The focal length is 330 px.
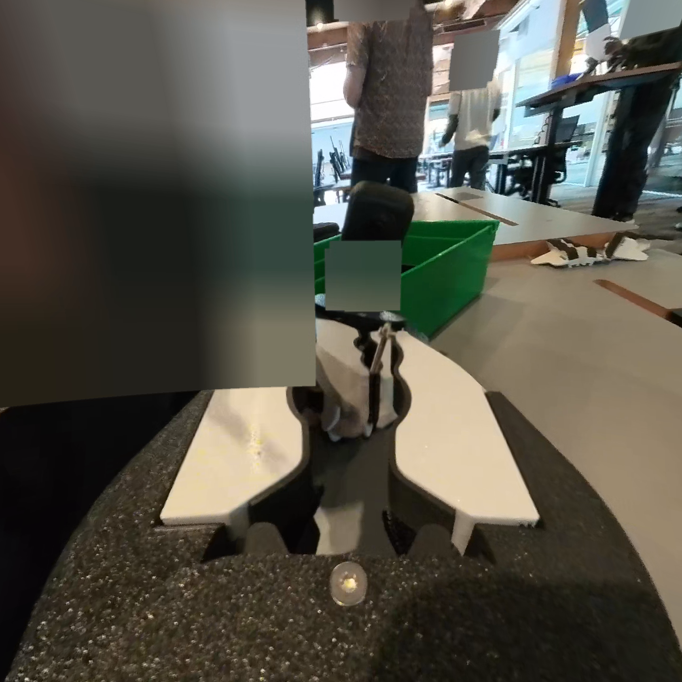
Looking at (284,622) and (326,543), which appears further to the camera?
(326,543)

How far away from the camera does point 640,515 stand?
0.598ft

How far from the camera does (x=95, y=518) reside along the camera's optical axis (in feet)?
0.197

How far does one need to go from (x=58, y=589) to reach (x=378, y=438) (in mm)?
236

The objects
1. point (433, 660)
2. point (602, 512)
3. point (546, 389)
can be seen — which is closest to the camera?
point (433, 660)

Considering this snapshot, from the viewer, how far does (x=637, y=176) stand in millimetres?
2754

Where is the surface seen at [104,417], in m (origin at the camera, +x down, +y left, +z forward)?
(0.050, 0.150, 0.209)

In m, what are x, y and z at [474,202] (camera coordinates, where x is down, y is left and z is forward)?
(-0.482, -0.472, 1.168)

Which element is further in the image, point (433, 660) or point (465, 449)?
point (465, 449)

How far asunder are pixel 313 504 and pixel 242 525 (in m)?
0.180

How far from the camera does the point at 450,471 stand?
0.068 metres

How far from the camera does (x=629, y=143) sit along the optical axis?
8.723 feet

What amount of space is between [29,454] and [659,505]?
1.163 feet

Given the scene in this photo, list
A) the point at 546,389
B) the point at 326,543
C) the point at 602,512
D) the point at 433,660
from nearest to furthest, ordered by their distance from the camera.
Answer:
1. the point at 433,660
2. the point at 602,512
3. the point at 326,543
4. the point at 546,389

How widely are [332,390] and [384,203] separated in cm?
13.8

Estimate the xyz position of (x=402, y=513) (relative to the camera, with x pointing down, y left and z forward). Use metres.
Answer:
(0.039, -0.014, 0.071)

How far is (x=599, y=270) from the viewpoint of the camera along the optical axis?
0.530 metres

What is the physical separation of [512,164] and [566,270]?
4729 millimetres

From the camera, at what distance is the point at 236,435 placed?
78 millimetres

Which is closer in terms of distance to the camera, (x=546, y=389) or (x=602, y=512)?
(x=602, y=512)

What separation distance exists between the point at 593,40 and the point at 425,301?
12.550ft

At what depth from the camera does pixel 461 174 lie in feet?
12.462

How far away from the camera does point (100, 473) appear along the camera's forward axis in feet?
0.659
